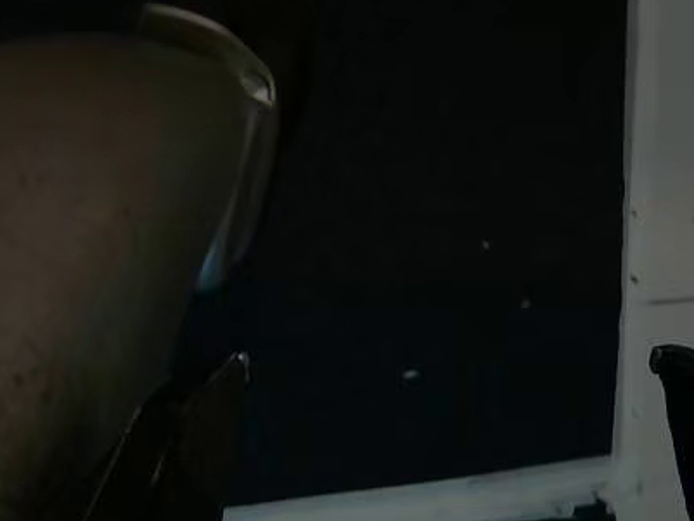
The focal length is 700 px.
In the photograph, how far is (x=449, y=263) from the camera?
27.87 inches

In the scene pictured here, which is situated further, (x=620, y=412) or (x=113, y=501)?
(x=620, y=412)

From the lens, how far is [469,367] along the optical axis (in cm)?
74.9

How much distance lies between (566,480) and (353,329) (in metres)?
0.323

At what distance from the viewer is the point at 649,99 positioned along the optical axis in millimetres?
688

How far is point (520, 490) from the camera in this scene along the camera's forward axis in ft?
2.634

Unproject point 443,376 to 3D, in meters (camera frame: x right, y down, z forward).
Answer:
(0.105, 0.125, 0.752)

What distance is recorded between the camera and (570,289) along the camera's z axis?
2.410 feet

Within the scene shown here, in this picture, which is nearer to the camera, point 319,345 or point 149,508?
point 149,508

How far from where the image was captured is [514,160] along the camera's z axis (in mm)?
689

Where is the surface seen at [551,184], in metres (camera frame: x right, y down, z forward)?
(0.208, -0.078, 0.704)

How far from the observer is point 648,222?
72.2 cm

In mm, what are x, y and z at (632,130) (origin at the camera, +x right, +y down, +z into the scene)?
(291, -133, 698)

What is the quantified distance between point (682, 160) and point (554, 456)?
14.11 inches

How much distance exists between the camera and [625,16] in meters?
0.668

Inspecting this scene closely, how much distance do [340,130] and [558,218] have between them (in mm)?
242

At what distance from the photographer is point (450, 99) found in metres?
0.666

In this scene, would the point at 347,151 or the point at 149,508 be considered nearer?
the point at 149,508

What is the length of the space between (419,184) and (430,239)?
0.191 feet

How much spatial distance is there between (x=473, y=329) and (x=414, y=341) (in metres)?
0.063

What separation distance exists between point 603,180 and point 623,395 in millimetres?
254
